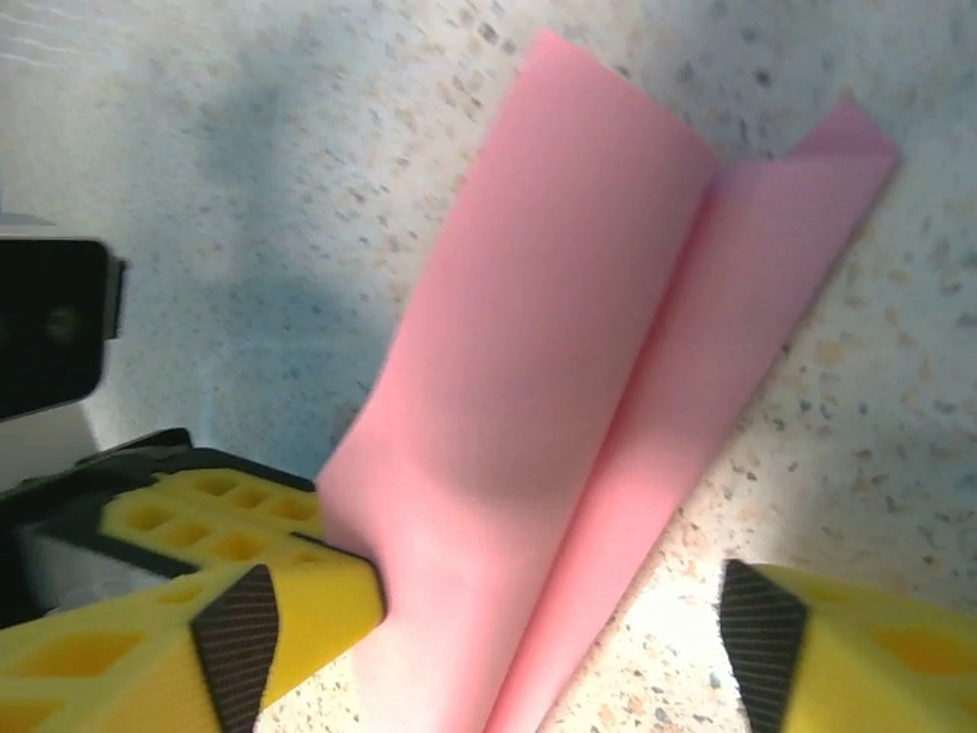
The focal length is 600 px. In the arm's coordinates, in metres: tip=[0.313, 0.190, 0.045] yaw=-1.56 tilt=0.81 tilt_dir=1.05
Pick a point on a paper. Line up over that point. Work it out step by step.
Paper: at (452, 481)
Spot straight below the gripper: (619, 534)
Offset right in the image ≈ -0.023 m
Offset up in the image ≈ 0.011 m
Image right, in the arm's axes = (cos(yaw), sin(yaw)) = (cos(-1.56), sin(-1.56)) = (0.011, -1.000)
Image up, in the arm's axes = (-sin(yaw), cos(yaw)) = (1.000, 0.011)
Move = offset right × image right + offset up × image up = -0.023 × (0.011, -1.000) + 0.011 × (1.000, 0.011) = (0.011, 0.023) m
Goal = tip + move = (0.313, 0.190) + (0.011, 0.023) = (0.324, 0.213) m
Distance to move = √(0.011² + 0.023²) = 0.025 m
Lined up to begin with (within 0.02 m)? 0.025 ≥ 0.02, so no
